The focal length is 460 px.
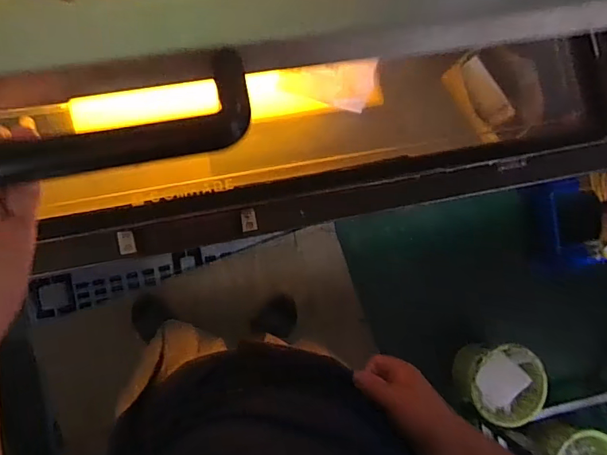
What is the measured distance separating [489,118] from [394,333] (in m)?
1.057

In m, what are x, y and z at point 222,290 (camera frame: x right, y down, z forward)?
(-0.256, 0.199, 1.453)

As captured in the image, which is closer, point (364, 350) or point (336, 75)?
point (336, 75)

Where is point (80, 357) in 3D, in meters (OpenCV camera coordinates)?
(-0.647, 0.376, 1.344)

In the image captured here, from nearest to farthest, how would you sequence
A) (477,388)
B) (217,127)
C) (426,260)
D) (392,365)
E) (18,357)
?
(217,127) → (392,365) → (18,357) → (477,388) → (426,260)

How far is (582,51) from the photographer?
2.331 feet

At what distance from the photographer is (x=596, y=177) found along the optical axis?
1.373 meters

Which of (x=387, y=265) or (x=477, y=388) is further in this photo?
(x=387, y=265)

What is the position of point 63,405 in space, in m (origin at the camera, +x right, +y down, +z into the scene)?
(-0.673, 0.500, 1.302)

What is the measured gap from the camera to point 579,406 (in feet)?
5.123

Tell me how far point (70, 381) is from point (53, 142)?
4.222ft

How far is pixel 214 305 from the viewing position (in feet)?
4.761

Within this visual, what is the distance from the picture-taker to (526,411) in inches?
58.96

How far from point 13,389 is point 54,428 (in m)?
0.154

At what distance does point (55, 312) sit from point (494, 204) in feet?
4.799

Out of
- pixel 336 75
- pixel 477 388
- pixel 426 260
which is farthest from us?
pixel 426 260

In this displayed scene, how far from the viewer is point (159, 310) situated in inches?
55.97

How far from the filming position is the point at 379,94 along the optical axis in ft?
2.961

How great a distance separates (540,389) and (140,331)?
1295mm

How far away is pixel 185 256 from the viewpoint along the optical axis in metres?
1.421

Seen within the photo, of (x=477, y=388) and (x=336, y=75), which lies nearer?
(x=336, y=75)

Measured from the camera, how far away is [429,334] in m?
1.651

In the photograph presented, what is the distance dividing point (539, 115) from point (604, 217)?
71.8 cm
